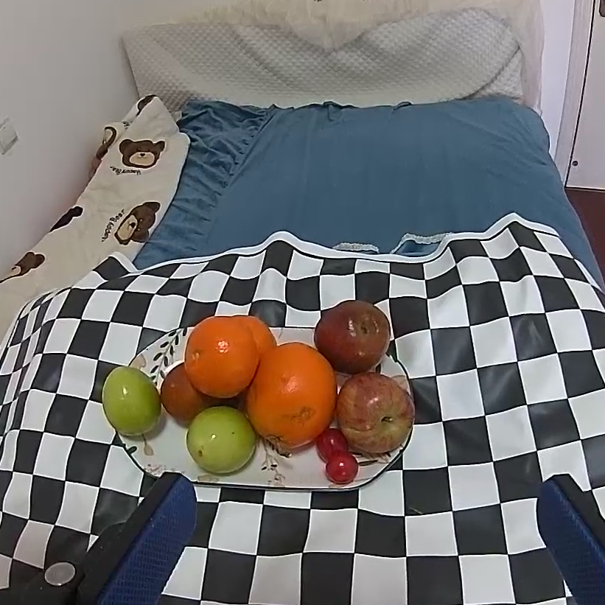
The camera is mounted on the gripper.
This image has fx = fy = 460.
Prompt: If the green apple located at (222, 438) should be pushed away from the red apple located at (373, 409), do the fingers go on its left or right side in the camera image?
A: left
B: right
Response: B

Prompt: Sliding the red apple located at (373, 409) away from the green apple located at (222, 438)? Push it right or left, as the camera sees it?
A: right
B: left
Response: A

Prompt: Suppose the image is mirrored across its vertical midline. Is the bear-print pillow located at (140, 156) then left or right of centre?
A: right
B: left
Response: A

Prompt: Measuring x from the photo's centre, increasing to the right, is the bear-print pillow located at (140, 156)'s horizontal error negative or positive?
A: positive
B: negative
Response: B

